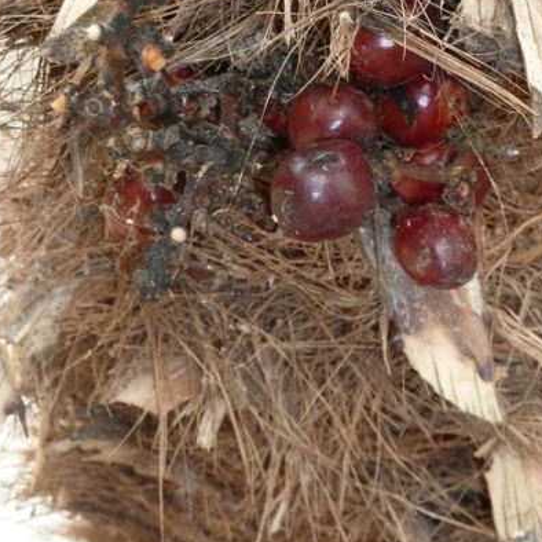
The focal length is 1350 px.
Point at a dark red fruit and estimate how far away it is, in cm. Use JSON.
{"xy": [322, 191], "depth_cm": 30.3}
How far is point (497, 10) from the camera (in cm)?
31.2
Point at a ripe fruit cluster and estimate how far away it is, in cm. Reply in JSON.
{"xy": [240, 156], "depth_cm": 32.3}
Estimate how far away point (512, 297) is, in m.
0.394
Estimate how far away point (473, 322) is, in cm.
35.6
